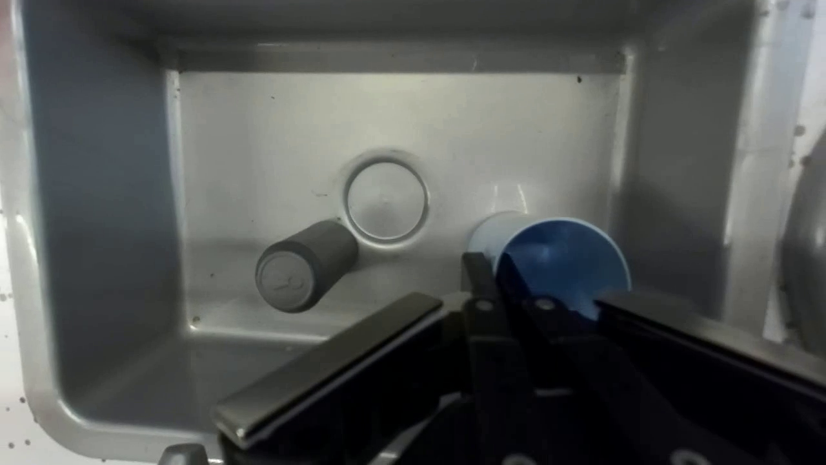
0.021 metres: is the round drain near (385,197) wider than that? Write 1 for yes and 0 for no. Answer: 1
Please compare the round drain near (385,197) and the light blue cup and say which is nearer to the camera. Answer: light blue cup
Could you estimate how far the small grey cylinder is from the camera (metres)? Digits only. Answer: 0.171
Check whether the width of the small grey cylinder is under 0.012 metres. Write 1 for yes and 0 for no. Answer: 0
